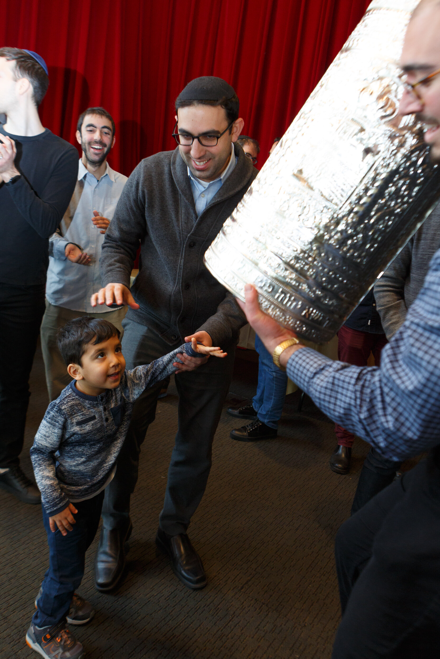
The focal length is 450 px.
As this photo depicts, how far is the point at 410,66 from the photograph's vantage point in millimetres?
580

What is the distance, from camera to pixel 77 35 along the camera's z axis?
3.39 m

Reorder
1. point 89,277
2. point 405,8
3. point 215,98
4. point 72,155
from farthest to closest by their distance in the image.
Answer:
point 89,277, point 72,155, point 215,98, point 405,8

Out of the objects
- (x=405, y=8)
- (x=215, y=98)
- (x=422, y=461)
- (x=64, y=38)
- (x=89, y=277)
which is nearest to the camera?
(x=405, y=8)

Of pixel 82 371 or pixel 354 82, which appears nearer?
pixel 354 82

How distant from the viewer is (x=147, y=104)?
391 centimetres

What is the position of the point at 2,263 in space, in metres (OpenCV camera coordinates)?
(-0.77, -0.23, 1.58)

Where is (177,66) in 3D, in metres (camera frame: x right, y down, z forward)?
(-0.37, -2.25, 3.85)

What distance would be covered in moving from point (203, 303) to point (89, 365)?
41cm

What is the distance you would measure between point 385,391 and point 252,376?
2928 millimetres

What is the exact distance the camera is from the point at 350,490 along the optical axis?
221 cm

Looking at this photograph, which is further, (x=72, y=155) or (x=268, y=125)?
(x=268, y=125)

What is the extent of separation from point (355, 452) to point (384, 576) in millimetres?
1920

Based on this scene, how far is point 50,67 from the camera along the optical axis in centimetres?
340

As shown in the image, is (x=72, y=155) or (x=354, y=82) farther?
(x=72, y=155)

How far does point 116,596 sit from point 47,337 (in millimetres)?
1283

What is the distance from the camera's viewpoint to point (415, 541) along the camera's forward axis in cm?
74

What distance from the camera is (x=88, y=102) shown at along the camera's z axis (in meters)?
3.58

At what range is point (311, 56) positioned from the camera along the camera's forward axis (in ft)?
11.1

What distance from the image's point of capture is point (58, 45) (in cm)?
336

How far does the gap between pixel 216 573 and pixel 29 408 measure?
4.71 ft

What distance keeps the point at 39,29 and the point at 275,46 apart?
1.75 m

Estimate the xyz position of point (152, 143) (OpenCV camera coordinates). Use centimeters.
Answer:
(-60, -166, 402)
